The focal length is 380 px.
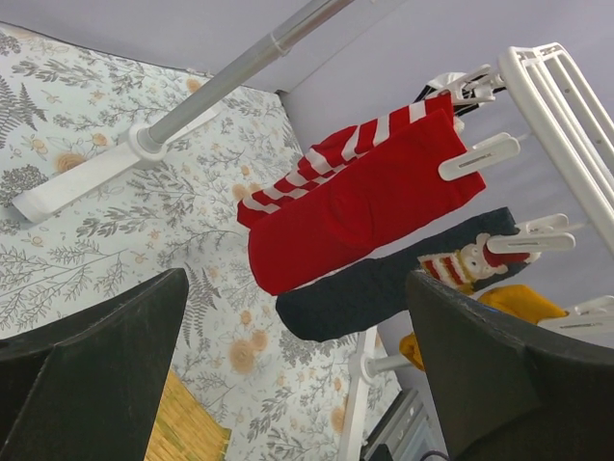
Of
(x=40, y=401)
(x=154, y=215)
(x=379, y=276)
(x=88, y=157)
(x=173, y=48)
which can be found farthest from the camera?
(x=173, y=48)

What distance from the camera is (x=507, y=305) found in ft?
0.939

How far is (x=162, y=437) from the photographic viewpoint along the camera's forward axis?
1.230ft

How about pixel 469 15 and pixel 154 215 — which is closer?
pixel 154 215

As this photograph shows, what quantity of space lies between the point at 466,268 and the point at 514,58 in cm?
14.9

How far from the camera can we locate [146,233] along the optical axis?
468 millimetres

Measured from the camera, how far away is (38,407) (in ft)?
0.212

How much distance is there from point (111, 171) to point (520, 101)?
42.0 cm

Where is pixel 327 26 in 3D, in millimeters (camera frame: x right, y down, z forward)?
(39, -391, 725)

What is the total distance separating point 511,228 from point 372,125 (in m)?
0.149

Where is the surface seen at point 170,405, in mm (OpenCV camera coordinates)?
(-143, 183, 387)

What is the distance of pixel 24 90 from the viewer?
0.417 metres

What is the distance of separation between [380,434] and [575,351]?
70.0cm

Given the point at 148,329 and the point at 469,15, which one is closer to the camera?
the point at 148,329

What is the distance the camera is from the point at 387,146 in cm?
29.6

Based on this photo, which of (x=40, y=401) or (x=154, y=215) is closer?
(x=40, y=401)

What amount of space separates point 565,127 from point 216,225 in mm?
443

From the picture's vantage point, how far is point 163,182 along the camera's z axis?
0.518 m

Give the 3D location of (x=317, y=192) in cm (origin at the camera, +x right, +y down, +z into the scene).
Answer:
(0.9, -3.3, 33.3)

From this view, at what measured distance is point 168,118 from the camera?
45.4 centimetres

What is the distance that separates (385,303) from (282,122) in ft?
1.954

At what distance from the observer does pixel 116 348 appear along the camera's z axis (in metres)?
0.092

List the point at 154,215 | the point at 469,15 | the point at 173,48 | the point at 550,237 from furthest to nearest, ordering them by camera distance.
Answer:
1. the point at 469,15
2. the point at 173,48
3. the point at 154,215
4. the point at 550,237
